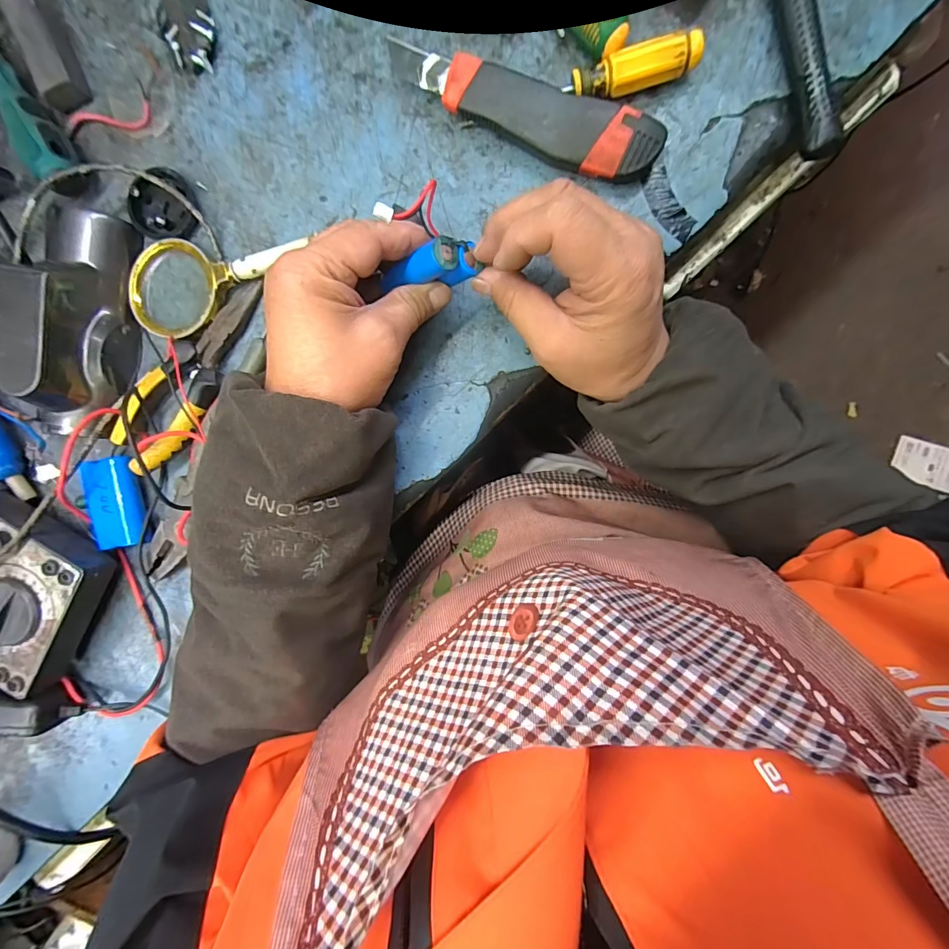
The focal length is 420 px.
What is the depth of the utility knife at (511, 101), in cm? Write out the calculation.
Edge pixels: (391, 65), (661, 152)
Actual span parallel to the image plane ≈ 18.5 cm
Apparent span = √((661 − 391)² + (152 − 65)²) = 284 px
Distance = focal length × actual span / apparent span = 420 × 18.5 / 284 = 27.4 cm
